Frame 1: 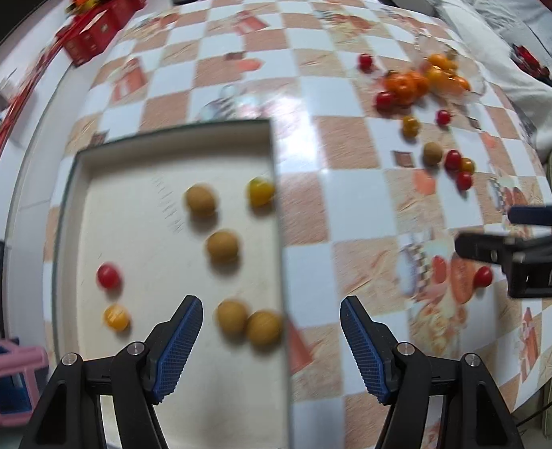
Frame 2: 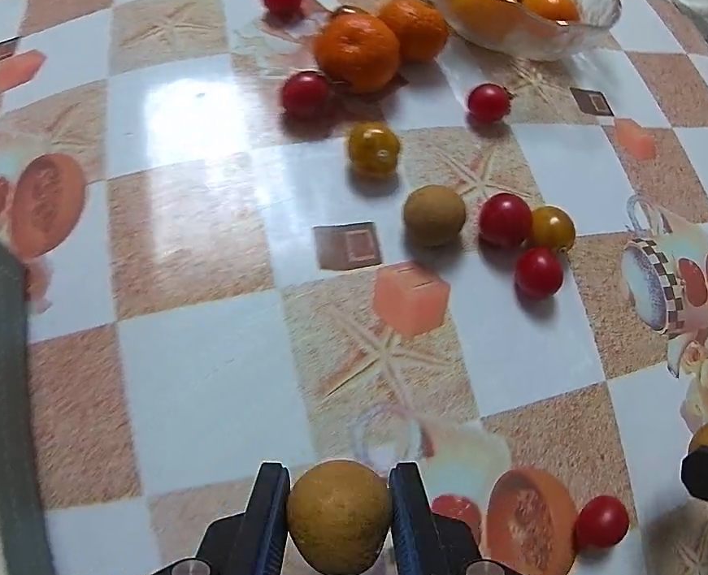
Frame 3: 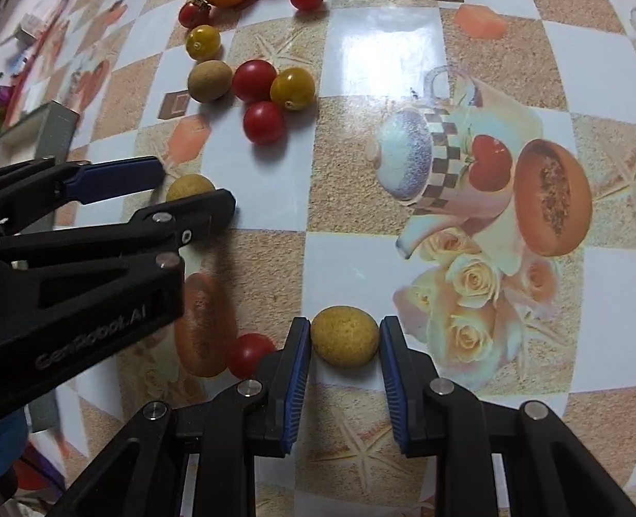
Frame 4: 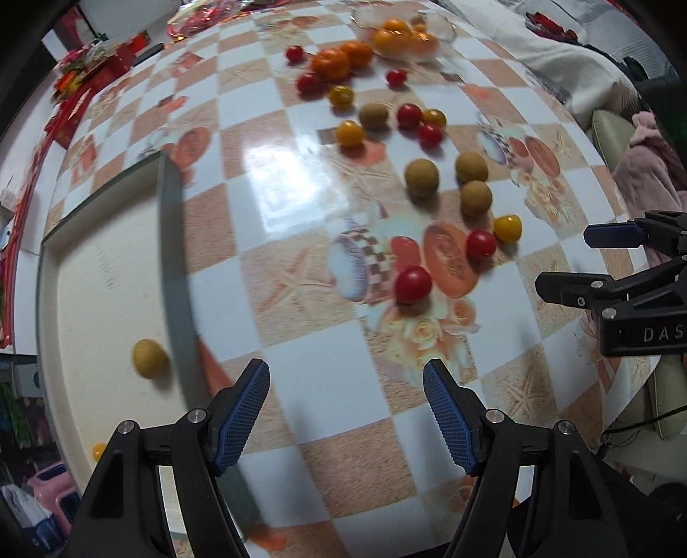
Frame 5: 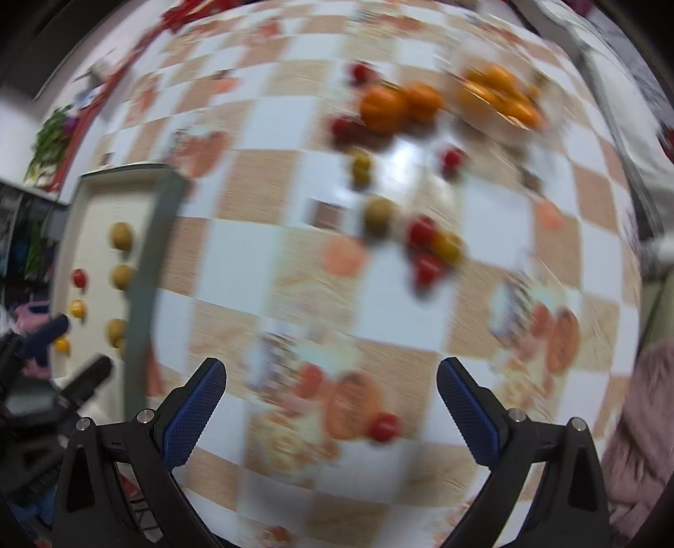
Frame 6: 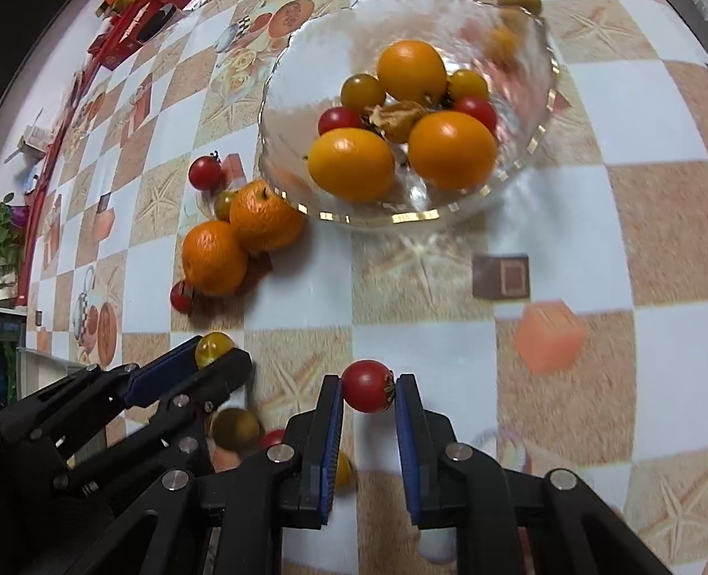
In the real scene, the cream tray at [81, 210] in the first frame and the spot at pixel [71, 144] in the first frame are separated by 4 inches, point to point.
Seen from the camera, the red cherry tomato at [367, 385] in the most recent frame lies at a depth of 5 inches.
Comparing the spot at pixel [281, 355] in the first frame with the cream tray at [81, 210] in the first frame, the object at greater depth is the cream tray at [81, 210] in the first frame.
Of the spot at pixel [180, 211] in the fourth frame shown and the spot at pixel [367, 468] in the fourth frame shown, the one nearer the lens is the spot at pixel [367, 468] in the fourth frame shown.
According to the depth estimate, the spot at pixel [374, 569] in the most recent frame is 5 inches from the camera.
